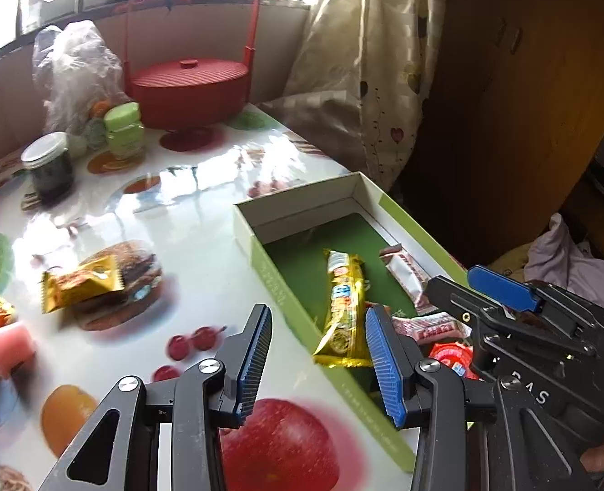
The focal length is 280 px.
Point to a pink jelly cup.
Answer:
(7, 343)

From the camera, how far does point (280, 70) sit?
64.8cm

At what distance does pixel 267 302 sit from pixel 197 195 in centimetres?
14.6

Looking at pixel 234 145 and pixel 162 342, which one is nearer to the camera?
pixel 162 342

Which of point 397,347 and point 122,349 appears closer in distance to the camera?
point 397,347

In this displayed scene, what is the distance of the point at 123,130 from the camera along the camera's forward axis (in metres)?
0.28

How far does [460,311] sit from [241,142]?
34.4 cm

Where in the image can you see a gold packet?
[84, 282]

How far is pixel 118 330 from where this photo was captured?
17.1cm

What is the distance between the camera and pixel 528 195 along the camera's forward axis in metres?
0.66

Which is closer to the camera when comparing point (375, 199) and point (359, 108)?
point (375, 199)

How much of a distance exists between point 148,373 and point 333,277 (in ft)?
0.50

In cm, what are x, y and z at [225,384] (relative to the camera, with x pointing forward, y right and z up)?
(7.4, -2.3, -4.2)

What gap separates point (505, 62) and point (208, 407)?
3.164 feet

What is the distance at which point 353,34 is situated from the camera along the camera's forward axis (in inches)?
22.22

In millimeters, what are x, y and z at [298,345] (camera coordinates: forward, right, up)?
(195, -3, -72)

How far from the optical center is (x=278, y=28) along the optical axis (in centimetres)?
55.9

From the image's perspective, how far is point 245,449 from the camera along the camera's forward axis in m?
0.14

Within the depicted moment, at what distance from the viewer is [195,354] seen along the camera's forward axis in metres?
0.17
